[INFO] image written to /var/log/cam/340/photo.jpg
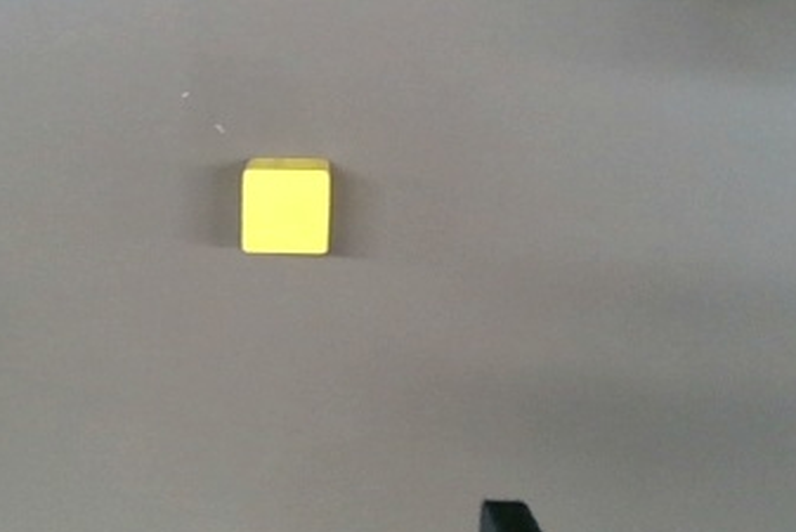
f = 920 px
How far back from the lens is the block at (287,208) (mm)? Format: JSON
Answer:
{"result_mm": 523}
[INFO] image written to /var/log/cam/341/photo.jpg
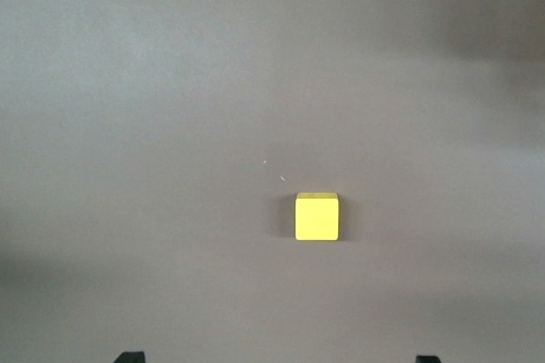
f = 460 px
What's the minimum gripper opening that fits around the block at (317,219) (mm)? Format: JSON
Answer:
{"result_mm": 49}
